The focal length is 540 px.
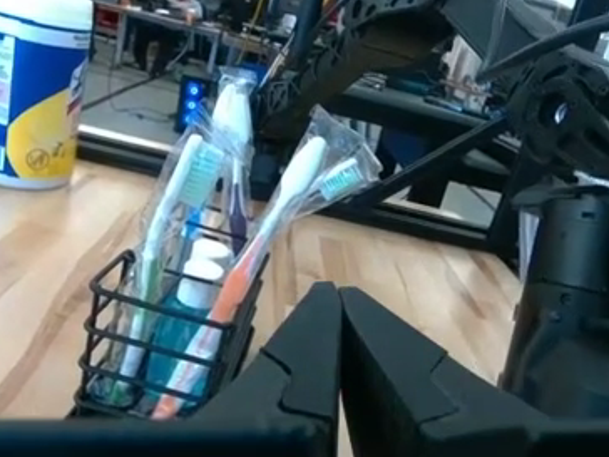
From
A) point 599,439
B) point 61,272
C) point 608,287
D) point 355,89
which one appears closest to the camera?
point 599,439

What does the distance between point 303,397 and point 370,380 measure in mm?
18

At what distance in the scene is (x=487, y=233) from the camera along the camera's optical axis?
2.749 feet

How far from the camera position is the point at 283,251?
2.087ft

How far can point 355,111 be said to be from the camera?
3.797 feet

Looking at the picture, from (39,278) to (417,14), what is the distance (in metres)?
0.382

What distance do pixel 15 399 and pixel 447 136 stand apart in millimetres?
995

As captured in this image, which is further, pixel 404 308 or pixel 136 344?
pixel 404 308

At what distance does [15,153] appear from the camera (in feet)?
1.980

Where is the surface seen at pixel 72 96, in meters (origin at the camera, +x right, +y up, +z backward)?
(-0.272, 0.155, -0.621)

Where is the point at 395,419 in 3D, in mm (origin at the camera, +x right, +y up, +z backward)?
(11, -24, -68)

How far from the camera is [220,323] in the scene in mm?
278

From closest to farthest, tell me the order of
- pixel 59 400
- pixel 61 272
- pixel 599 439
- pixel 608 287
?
pixel 599 439 → pixel 608 287 → pixel 59 400 → pixel 61 272

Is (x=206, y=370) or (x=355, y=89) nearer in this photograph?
(x=206, y=370)

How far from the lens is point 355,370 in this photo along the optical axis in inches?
3.41

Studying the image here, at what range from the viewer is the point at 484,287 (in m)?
0.693

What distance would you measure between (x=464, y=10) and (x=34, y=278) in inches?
15.86

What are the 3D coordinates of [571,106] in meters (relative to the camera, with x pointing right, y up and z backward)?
(0.138, 0.063, -0.282)

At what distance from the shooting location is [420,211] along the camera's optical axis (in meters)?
0.864

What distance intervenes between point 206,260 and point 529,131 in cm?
19.8

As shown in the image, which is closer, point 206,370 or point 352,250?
point 206,370

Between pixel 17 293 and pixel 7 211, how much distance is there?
0.166 metres

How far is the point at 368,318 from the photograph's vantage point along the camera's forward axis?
90 millimetres
